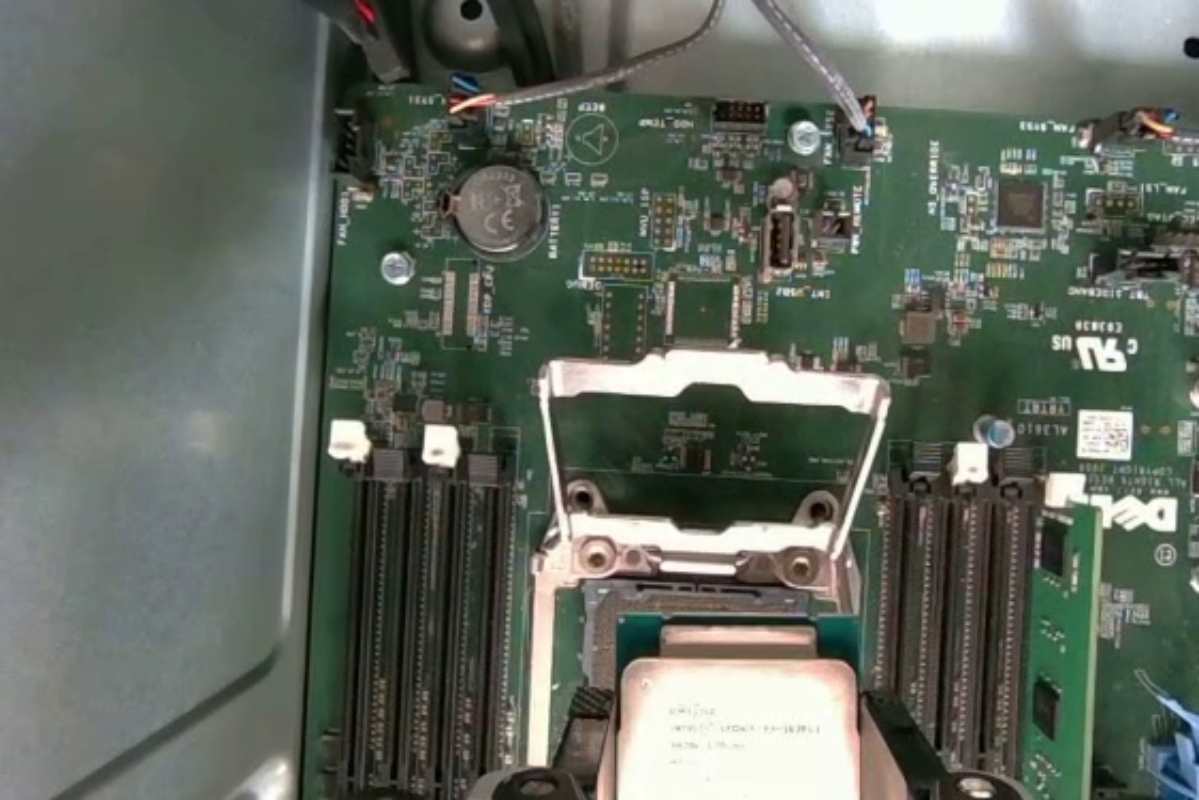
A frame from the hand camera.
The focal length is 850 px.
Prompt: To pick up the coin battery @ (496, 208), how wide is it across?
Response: Roughly 2.2 cm.

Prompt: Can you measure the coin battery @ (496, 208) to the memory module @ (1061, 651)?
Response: Roughly 15.7 cm.

